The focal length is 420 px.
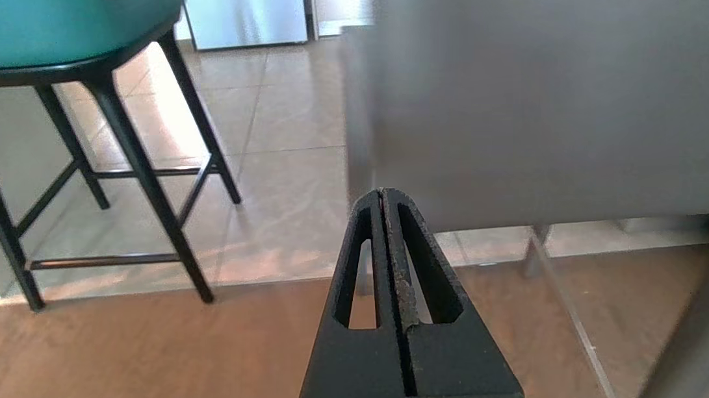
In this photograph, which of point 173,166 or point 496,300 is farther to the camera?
point 173,166

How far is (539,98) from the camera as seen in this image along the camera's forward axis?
0.878 ft

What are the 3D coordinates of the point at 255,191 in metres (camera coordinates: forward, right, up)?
(1.307, -0.309, 0.023)

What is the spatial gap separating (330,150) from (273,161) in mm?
203

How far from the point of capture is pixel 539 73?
0.258 metres

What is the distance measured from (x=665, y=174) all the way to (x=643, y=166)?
23mm

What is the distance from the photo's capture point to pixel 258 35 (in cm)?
236.2

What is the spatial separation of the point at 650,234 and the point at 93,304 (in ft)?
4.564

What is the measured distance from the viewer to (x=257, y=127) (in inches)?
65.05

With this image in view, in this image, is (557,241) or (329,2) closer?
(557,241)

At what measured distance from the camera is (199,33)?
91.57 inches

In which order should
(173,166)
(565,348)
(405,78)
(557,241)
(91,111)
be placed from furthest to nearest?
1. (91,111)
2. (173,166)
3. (557,241)
4. (565,348)
5. (405,78)

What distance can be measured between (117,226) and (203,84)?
1.058 m

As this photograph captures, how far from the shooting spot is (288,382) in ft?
2.646

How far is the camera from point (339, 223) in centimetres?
117.5

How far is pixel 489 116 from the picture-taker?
0.273 meters

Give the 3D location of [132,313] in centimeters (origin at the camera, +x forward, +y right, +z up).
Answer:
(94.7, -51.3, -26.7)

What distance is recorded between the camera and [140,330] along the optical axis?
91.1 cm

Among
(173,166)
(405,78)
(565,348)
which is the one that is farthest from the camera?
(173,166)

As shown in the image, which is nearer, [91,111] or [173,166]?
[173,166]

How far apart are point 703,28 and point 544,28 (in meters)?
0.094

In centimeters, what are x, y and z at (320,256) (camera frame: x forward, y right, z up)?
(106.9, -8.7, -14.7)

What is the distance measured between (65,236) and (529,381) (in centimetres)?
124.1
